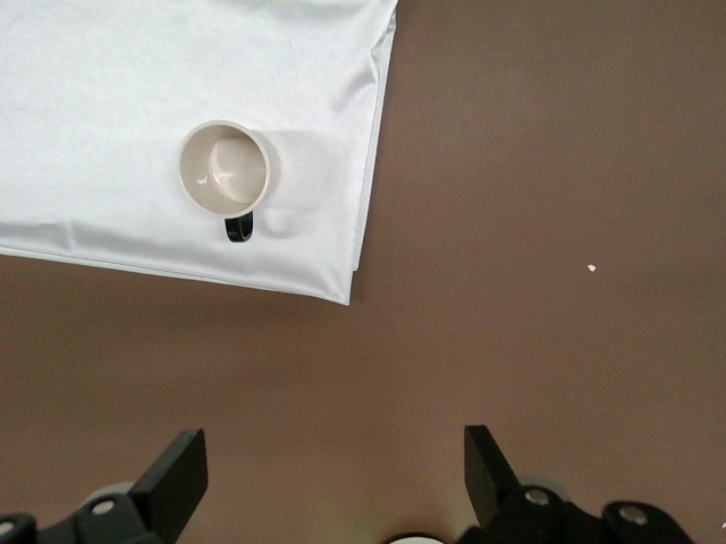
### How far apart sideways are the gripper tips and the cup, and in what direction (metres)? Format: JSON Count left as positive.
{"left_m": 0.153}

### How far must I push the gripper forward so the fingertips line up with the cup (metres)? Format: JSON
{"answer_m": 0.371}

### For the cup, give the up-or-down offset from the gripper's boresight in the wrist image. Use metres. Format: JSON Positive means down.
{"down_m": -0.150}

